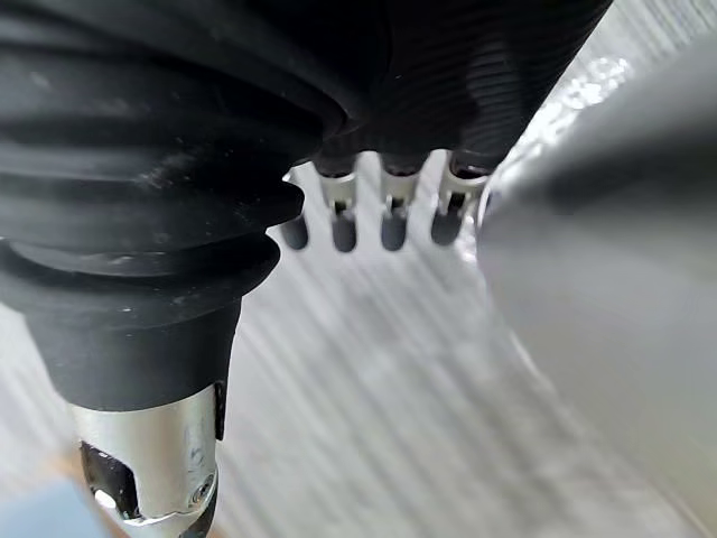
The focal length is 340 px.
How far is the point at (555, 38) from me, looking through this camera (m)? A rough figure will do.
Roughly 0.07 metres from the viewpoint.
i need the depth for the point at (333, 380)
In m, please. A rough figure will do.
Its depth is about 0.69 metres.
Is the point at (202, 307) in front of the point at (380, 361), as seen from the camera?
yes
What distance separates the point at (202, 307) from the point at (115, 455) (m)? A rough figure will do.
~0.04 metres
Is the point at (115, 455) farther from the camera than the point at (511, 455), or is it the other way around?
The point at (511, 455), I'd say.
In three-dimensional space, how far apart are the point at (263, 341) and the point at (511, 455) (m)? A rough figure will do.
About 0.52 metres, straight-line.
